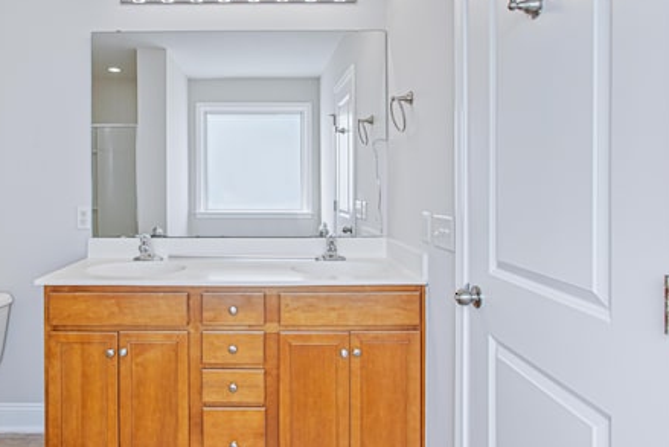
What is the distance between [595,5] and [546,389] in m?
0.73

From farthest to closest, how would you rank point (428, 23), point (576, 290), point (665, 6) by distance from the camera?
point (428, 23)
point (576, 290)
point (665, 6)

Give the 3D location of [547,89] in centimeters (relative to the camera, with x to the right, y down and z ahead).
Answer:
(42, -27, 121)

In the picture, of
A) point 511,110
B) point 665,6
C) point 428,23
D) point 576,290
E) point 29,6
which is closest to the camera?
point 665,6

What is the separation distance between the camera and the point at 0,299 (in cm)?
256

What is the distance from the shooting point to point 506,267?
1.45 m

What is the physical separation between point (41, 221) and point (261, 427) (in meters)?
1.43

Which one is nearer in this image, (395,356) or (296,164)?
(395,356)

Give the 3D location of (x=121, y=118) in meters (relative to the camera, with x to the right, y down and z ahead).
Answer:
(-1.01, -0.50, 2.69)

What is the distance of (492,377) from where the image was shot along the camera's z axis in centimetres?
155

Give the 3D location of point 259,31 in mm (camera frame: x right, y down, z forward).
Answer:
(-350, -899, 2715)

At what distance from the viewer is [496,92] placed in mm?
1467

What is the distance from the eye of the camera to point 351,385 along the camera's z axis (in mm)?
2213

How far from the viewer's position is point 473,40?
1.60 metres

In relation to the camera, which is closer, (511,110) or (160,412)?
(511,110)

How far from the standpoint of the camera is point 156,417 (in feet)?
7.08

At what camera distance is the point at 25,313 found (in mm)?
2701

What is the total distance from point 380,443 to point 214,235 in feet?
3.86

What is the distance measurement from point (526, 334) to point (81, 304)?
1.56m

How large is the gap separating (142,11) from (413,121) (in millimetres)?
1414

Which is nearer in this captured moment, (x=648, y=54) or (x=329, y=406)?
(x=648, y=54)

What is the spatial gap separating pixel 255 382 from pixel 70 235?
121 centimetres

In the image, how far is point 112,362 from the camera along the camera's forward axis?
2133 mm
